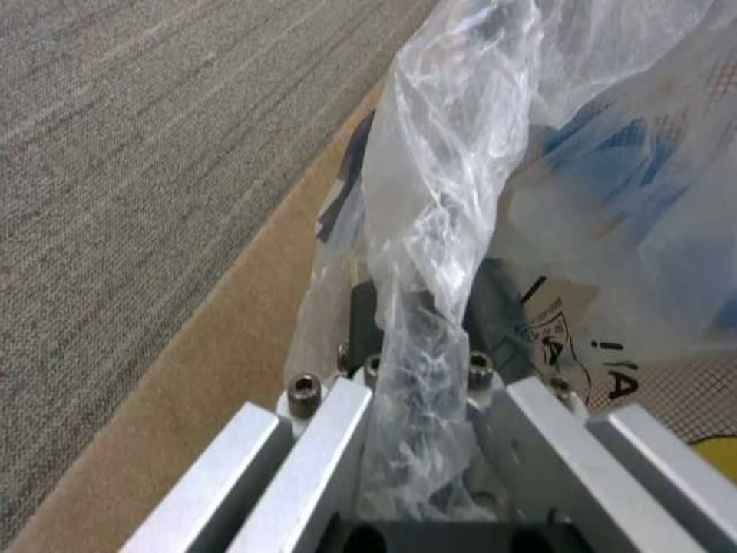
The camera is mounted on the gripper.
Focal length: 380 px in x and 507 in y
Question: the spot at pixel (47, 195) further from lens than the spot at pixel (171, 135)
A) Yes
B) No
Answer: B

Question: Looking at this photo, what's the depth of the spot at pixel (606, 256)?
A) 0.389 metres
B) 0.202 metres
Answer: B

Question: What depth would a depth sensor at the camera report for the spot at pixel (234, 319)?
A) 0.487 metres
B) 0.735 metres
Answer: A

